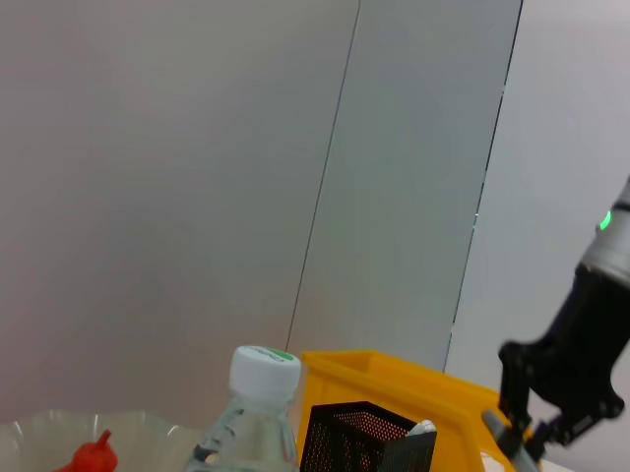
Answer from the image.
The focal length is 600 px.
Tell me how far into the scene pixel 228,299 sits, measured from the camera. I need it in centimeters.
about 60.4 centimeters
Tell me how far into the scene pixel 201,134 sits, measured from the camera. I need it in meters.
about 0.546 meters
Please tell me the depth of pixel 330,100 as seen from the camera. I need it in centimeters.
about 67.2 centimeters
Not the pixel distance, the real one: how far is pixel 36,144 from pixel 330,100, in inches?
about 13.1 inches
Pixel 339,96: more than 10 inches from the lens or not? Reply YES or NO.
YES
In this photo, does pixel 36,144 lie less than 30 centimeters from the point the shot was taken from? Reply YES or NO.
NO
